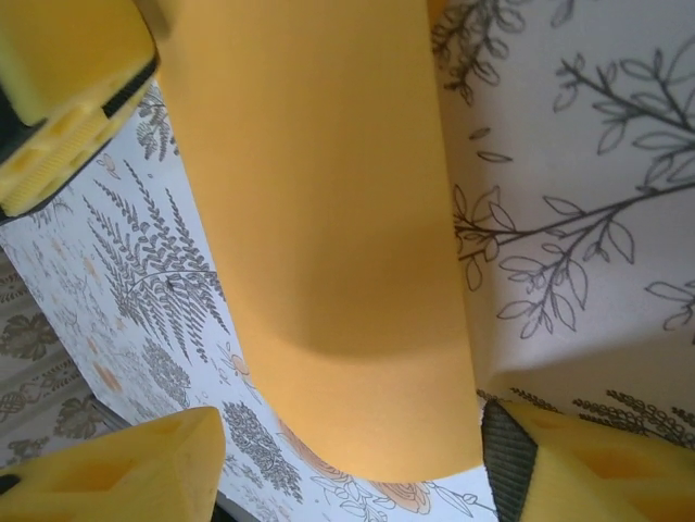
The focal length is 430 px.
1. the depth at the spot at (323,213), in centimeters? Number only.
9.3
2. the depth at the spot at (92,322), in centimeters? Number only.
34.7
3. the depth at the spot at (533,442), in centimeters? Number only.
7.1
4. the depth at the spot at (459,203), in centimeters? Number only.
7.8
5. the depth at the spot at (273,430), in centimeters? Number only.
19.2
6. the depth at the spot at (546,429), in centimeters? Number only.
7.5
